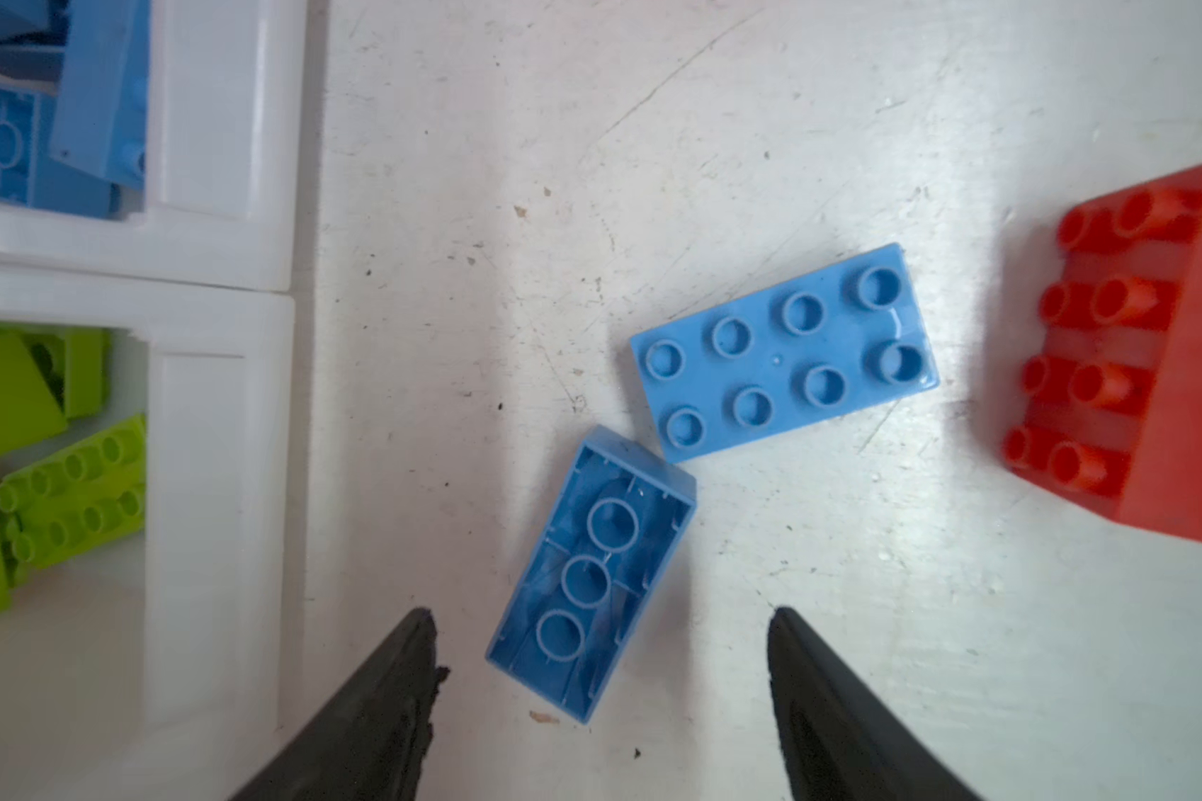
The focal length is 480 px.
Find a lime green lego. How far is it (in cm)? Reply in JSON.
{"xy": [71, 501], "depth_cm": 15.3}
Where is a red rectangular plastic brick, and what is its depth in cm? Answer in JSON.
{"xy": [1152, 374], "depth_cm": 8.9}
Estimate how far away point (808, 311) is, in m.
0.108
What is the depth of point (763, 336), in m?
0.111
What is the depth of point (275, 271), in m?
0.123
